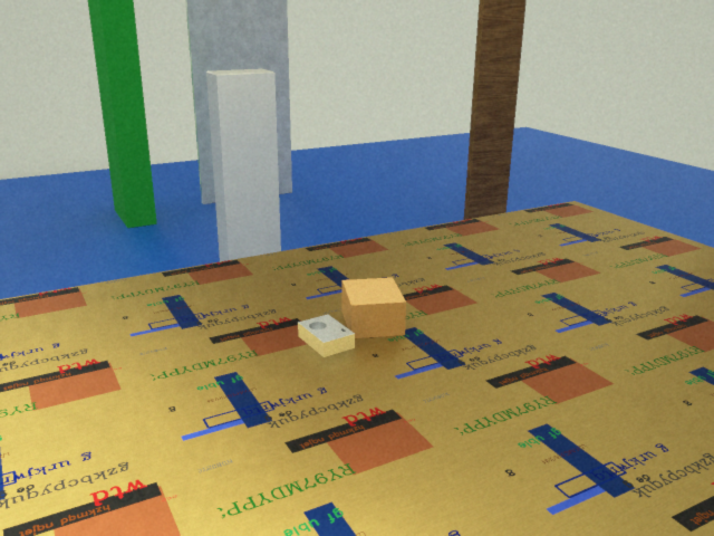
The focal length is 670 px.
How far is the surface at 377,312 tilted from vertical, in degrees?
0 deg.
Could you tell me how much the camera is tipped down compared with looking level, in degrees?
22 deg.
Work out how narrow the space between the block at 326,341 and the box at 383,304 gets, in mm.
10 mm.
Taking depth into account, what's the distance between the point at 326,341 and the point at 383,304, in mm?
104 mm.
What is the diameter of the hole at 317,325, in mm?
26 mm.
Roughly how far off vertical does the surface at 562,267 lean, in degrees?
90 deg.
